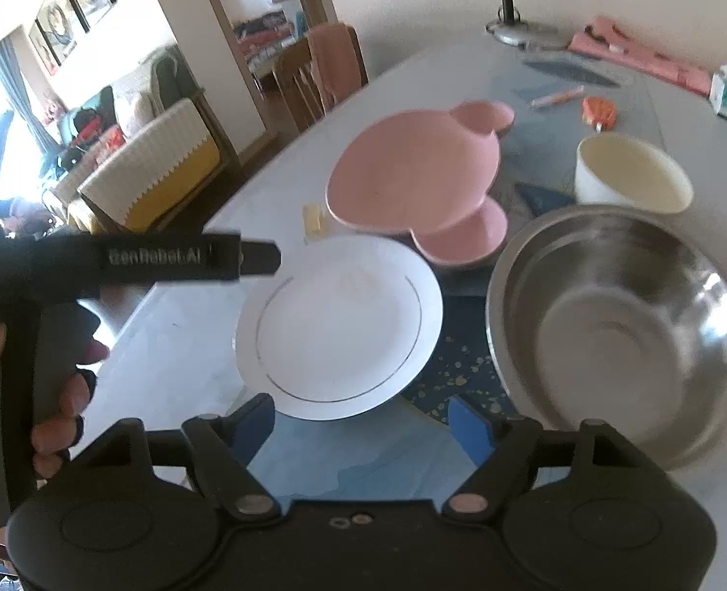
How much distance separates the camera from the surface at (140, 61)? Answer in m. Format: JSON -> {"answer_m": 1.427}
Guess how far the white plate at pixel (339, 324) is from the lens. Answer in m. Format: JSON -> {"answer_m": 0.271}
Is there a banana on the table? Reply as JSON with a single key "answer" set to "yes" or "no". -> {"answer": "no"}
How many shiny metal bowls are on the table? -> Just one
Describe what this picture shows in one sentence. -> A black gripper is held over a table with a white plate, a pink animal-shaped dish, a metal bowl and a cream-colored cup or bowl, with a chair and a sofa in the background.
